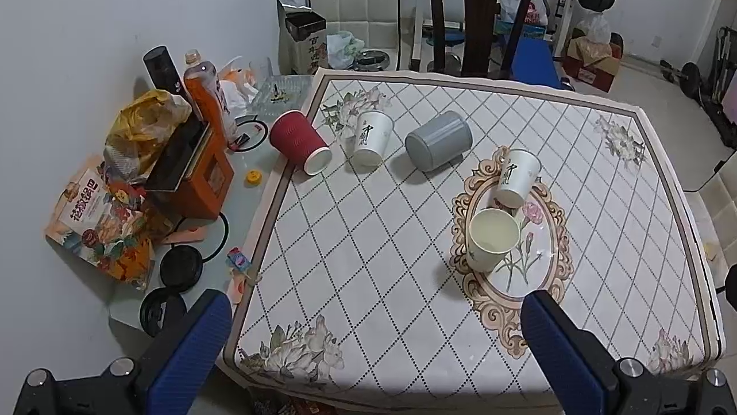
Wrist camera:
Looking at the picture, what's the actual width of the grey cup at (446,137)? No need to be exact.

around 79 mm

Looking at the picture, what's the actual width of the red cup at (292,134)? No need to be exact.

around 74 mm

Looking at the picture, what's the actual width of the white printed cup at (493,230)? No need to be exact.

around 91 mm

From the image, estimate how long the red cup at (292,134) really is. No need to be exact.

around 131 mm

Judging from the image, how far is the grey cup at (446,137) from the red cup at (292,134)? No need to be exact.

around 279 mm

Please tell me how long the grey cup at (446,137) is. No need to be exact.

around 123 mm

